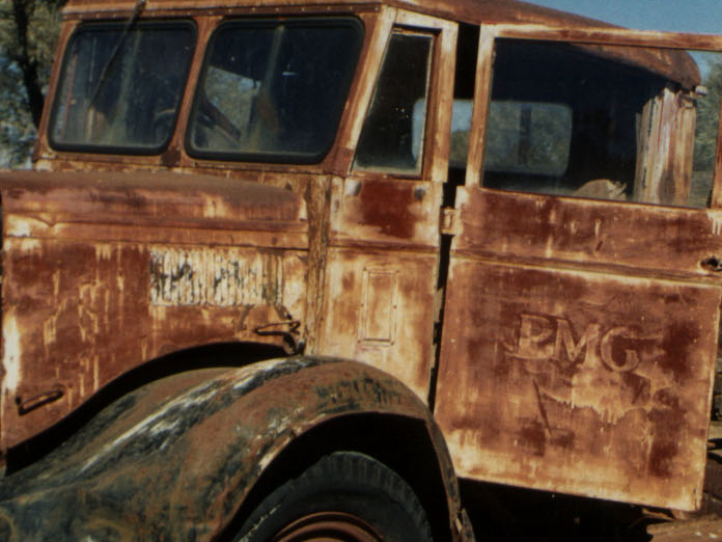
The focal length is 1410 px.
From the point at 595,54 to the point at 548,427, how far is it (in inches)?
55.0

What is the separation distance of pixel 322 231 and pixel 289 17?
84cm

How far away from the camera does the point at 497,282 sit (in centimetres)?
478

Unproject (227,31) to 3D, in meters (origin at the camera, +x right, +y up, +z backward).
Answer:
(-0.48, 0.88, -5.26)

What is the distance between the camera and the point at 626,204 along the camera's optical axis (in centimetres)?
476

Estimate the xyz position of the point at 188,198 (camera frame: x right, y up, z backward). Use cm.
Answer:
(-55, 23, -460)

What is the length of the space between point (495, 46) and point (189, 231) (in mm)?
1247

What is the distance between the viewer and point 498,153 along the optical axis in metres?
4.95

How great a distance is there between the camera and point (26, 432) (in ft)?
13.8

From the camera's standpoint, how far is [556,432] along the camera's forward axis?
4.71 metres

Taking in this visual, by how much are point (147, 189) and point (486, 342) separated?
122 cm

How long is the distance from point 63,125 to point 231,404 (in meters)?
2.05

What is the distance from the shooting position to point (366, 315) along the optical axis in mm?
4852

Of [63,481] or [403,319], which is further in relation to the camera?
[403,319]

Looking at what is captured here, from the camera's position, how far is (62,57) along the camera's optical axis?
580cm

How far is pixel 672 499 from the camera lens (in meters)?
4.61

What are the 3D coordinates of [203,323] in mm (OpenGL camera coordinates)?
(-497, -167, -4584)

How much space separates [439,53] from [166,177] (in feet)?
3.46

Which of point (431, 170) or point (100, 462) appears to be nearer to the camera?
point (100, 462)

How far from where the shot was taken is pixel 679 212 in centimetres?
469
